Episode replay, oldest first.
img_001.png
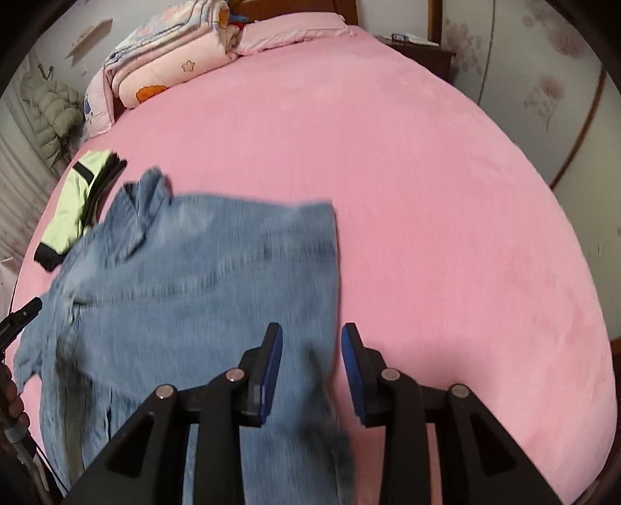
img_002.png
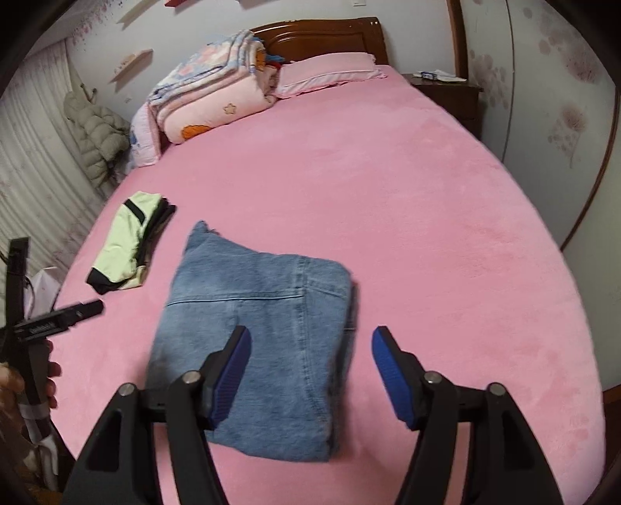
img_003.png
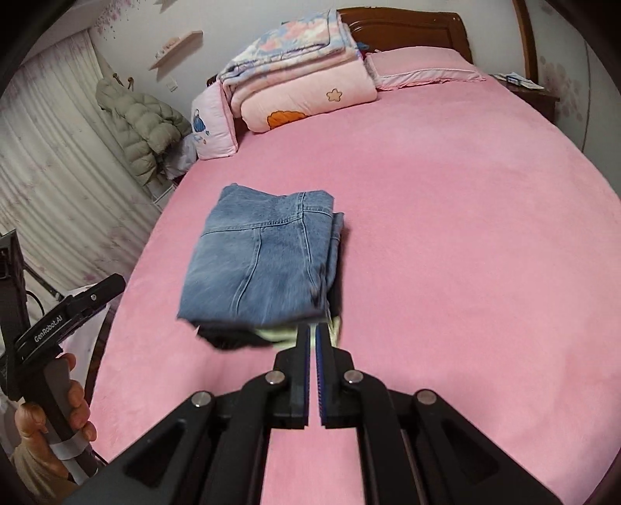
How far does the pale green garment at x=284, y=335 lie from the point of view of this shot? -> 36.0 cm.
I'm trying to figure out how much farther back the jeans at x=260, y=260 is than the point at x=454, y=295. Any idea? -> 9.1 cm.
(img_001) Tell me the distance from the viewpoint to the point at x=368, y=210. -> 24.2 cm.
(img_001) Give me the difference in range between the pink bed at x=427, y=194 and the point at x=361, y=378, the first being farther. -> 16.2 cm.
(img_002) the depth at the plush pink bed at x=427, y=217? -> 35.2 cm.
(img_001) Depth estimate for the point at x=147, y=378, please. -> 18.0 cm.
